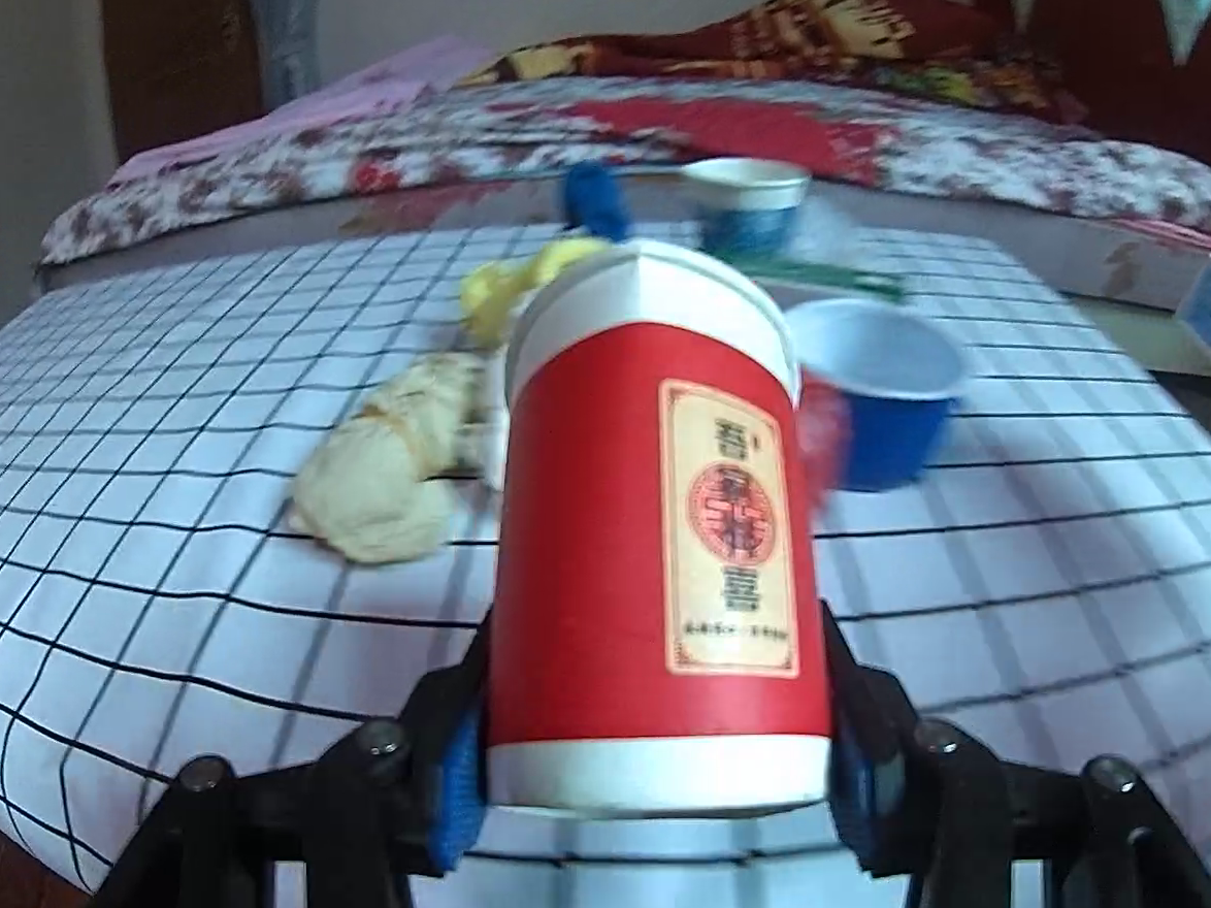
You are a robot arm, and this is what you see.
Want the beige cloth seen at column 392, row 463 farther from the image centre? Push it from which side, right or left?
right
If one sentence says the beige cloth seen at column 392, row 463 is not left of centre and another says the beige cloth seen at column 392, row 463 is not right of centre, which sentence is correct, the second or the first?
the second
